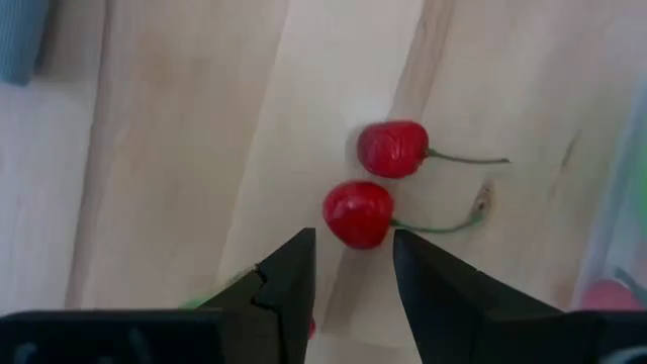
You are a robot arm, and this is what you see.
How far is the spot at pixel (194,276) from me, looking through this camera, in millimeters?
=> 121
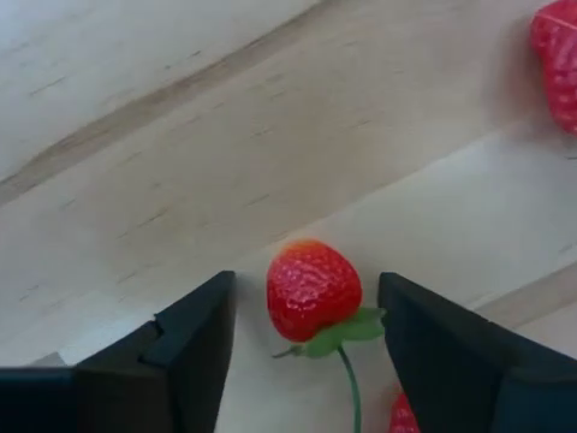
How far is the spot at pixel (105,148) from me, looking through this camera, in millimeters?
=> 102
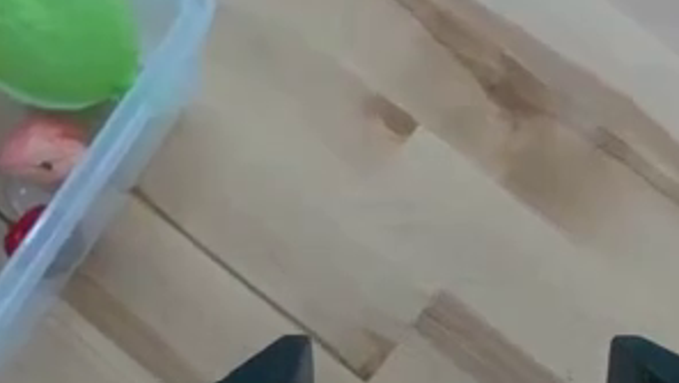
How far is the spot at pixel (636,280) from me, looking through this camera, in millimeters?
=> 267
